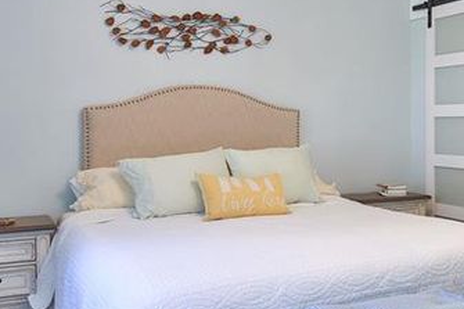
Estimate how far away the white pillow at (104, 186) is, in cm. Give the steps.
Endpoints: (69, 188), (130, 188)
Physical size ≈ 33.5 cm
Size in the image = 130 - 69 = 61 px
Focal length ≈ 640 px
Depth = focal length · physical size / size in the image = 640 · 33.5 / 61 = 351.5 cm
